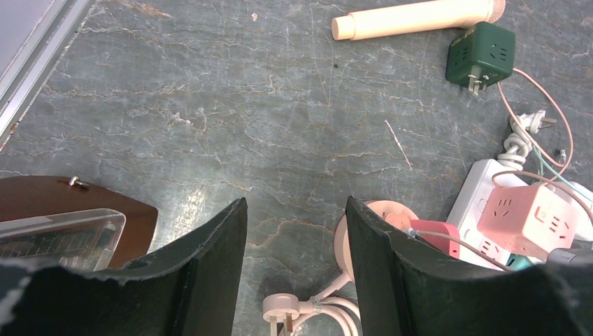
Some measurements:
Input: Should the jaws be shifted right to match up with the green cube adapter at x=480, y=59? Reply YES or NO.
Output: YES
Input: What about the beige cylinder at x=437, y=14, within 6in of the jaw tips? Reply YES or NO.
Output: NO
